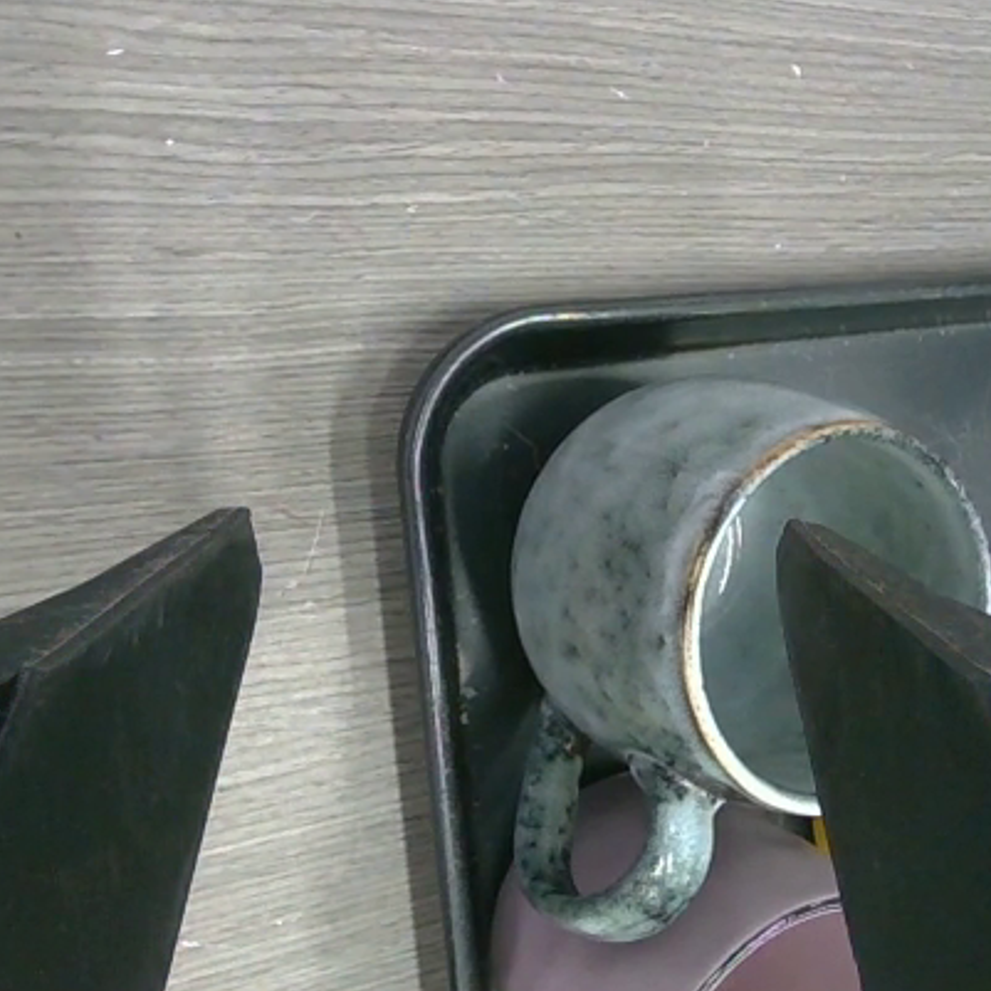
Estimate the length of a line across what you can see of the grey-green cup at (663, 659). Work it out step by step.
Real size ~ 12.3 cm
Opposite edges: (515, 835), (869, 416)
Apparent size = sqrt((869 - 515)**2 + (835 - 416)**2) = 549 px
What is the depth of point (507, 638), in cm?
25.5
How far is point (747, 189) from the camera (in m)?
0.281
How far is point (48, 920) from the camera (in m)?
0.085
